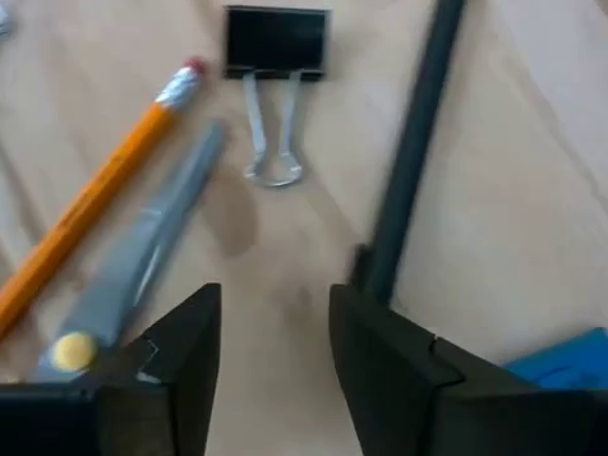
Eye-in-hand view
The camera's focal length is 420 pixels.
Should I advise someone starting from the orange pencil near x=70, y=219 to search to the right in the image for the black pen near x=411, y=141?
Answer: Yes.
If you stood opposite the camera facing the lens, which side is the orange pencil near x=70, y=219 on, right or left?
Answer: Right.
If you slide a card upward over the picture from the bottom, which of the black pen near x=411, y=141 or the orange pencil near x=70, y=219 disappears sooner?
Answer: The orange pencil.
